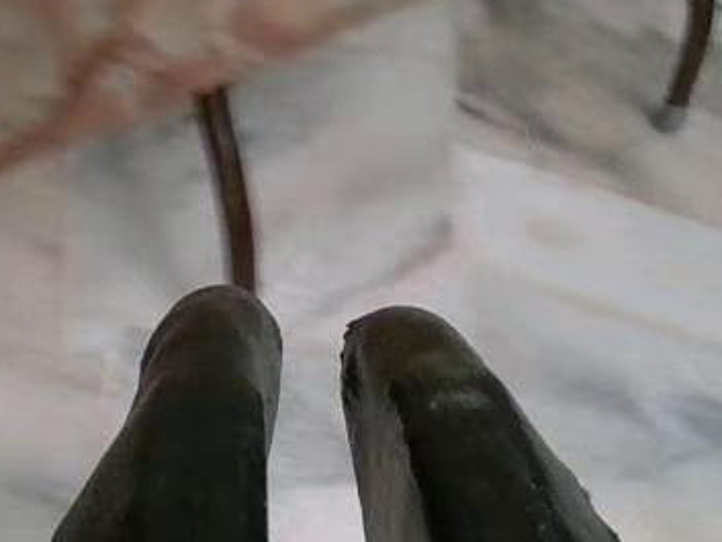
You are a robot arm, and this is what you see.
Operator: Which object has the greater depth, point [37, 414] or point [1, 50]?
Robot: point [37, 414]
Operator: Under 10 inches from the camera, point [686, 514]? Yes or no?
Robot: no
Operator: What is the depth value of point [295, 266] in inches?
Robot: about 26.3 inches
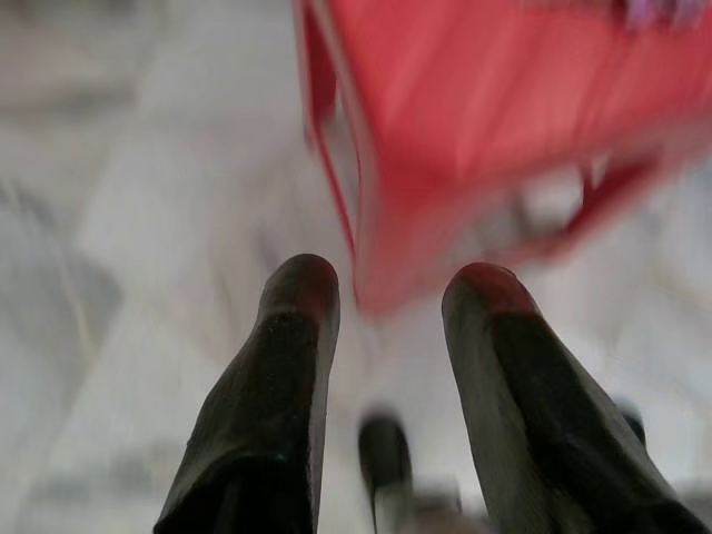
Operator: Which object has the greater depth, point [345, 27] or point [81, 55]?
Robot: point [81, 55]
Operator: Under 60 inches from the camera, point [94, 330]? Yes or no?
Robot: yes
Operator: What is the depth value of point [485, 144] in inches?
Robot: about 10.2 inches
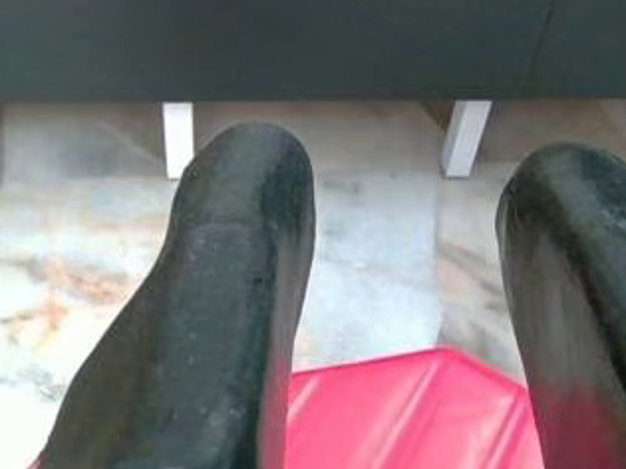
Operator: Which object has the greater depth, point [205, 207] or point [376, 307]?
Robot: point [376, 307]
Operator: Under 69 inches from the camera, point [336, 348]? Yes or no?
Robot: yes
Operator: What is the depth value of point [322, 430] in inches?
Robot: about 16.8 inches
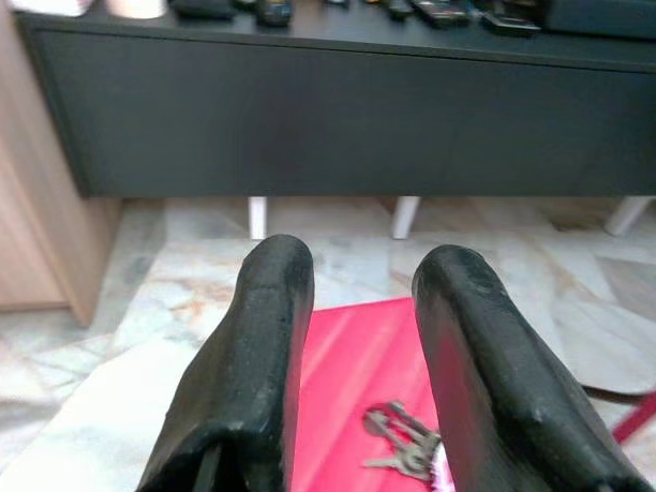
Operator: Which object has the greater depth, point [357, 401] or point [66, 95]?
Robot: point [66, 95]
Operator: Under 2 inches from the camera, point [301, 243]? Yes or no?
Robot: no
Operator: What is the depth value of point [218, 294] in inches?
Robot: about 41.8 inches
